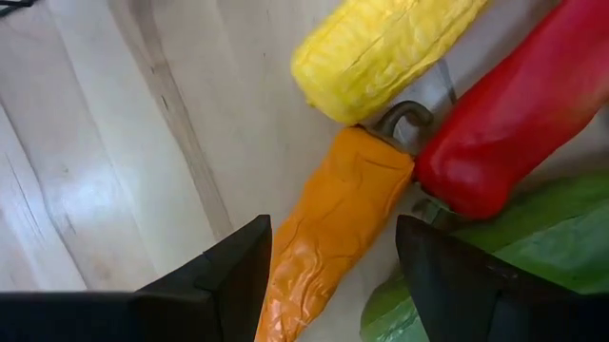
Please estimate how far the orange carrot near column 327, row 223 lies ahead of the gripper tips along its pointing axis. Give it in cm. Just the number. 0.9
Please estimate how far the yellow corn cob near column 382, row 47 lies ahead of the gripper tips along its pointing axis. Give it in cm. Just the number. 1.1
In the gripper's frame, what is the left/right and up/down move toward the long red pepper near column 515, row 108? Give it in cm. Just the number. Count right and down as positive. [5.6, -4.2]
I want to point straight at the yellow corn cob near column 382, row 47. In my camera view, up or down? up
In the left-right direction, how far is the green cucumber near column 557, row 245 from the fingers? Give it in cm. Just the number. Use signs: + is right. 7.3
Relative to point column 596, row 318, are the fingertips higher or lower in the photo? Higher
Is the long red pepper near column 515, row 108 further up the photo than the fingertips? Yes
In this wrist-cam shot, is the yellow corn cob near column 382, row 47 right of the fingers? Yes
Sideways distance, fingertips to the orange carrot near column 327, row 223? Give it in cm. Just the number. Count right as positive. -0.2
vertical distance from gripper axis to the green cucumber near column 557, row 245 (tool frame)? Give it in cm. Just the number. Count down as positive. 0.2
